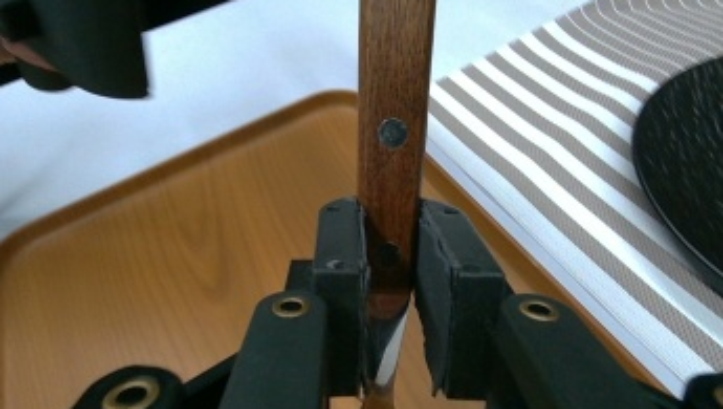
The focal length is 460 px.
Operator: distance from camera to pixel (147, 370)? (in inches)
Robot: 2.3 inches
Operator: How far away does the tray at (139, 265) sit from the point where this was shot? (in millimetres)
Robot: 260 millimetres
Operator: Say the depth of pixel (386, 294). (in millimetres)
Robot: 96 millimetres
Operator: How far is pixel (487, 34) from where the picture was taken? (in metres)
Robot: 0.369 metres
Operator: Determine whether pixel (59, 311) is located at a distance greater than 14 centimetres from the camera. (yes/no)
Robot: yes
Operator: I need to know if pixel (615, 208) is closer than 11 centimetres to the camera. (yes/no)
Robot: no
